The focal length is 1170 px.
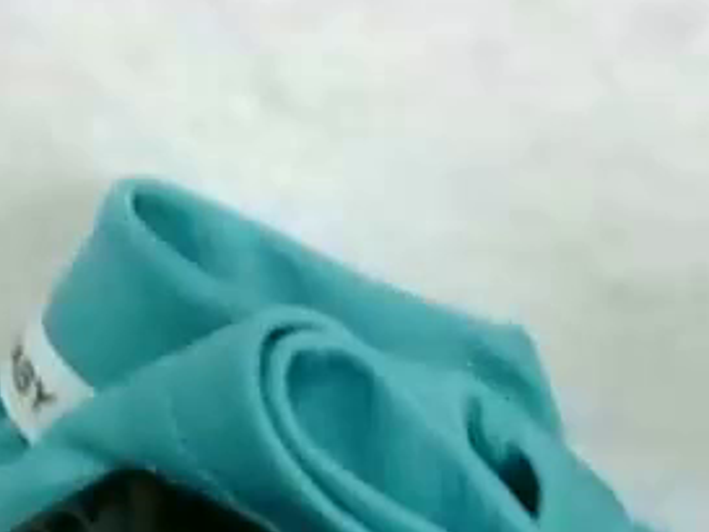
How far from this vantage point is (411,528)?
0.119 m

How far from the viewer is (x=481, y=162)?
151mm

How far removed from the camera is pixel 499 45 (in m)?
0.150

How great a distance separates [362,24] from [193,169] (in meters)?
0.027

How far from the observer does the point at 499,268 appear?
153 mm

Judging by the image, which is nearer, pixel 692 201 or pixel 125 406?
pixel 125 406

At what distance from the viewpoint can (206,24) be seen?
0.147 metres

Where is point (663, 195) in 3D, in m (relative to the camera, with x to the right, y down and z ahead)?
(0.038, -0.009, 0.153)

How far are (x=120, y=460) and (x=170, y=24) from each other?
0.056 metres

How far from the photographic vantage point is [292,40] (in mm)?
148

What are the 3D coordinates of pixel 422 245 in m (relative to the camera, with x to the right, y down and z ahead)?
(0.009, -0.003, 0.152)

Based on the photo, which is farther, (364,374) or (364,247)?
(364,247)

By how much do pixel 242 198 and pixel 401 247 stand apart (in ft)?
0.070

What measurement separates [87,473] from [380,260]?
0.049m

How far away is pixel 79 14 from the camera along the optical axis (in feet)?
0.479

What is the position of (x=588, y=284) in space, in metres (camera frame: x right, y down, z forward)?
(0.030, 0.002, 0.154)

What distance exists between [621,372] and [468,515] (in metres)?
0.042

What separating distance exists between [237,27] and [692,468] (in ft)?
0.269

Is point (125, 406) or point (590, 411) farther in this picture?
point (590, 411)

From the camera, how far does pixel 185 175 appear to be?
0.490 ft

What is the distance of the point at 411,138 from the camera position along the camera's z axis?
0.150 metres
